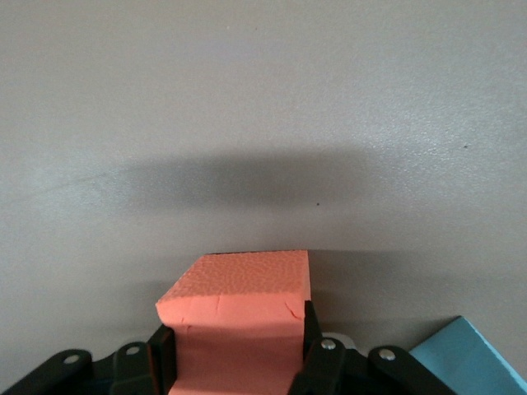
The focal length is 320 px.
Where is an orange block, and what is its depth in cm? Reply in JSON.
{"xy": [233, 310], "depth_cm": 11.7}
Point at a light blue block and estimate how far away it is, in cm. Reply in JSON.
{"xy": [456, 354], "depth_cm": 13.9}
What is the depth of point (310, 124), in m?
0.161
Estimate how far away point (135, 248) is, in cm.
19.1
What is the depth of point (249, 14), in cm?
16.1
